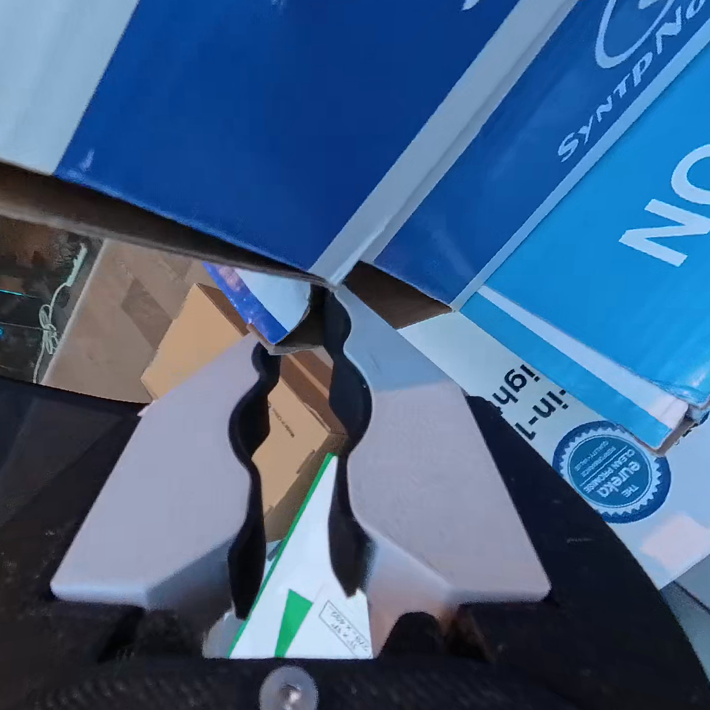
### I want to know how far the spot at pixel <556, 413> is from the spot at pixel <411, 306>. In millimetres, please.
90 mm

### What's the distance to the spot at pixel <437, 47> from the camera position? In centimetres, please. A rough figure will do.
8 cm

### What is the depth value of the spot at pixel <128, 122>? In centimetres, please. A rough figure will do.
6 cm

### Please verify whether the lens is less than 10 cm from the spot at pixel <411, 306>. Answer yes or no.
no

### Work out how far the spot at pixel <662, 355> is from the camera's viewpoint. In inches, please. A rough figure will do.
5 in

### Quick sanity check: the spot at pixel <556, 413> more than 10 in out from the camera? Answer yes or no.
no

